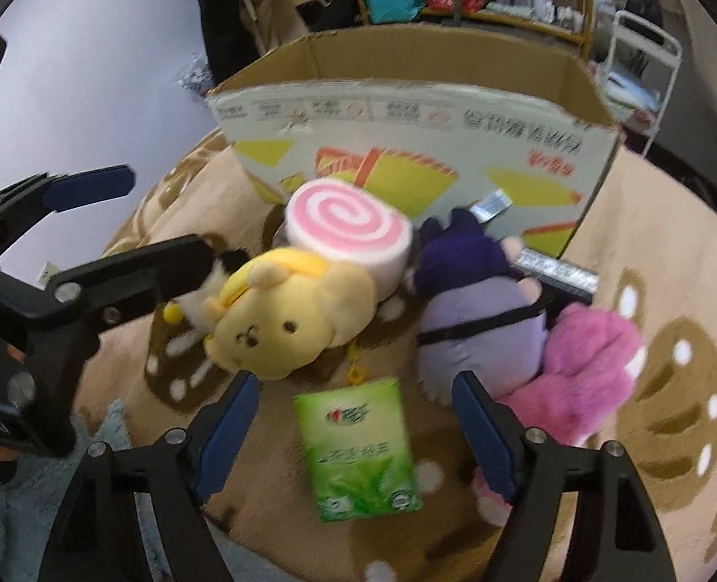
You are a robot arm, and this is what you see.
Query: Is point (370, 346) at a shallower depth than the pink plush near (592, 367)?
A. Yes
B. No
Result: B. No
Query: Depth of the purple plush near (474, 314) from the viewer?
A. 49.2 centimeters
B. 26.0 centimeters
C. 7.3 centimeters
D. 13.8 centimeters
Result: D. 13.8 centimeters
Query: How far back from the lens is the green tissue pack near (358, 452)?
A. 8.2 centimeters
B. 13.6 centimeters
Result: B. 13.6 centimeters
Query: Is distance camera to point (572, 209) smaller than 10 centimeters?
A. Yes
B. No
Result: B. No
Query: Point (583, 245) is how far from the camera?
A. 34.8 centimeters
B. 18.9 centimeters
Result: B. 18.9 centimeters
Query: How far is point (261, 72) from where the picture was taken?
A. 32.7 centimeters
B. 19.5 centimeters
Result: B. 19.5 centimeters
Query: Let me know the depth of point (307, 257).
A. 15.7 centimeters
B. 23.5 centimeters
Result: A. 15.7 centimeters
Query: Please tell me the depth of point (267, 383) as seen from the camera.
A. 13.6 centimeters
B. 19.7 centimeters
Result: B. 19.7 centimeters
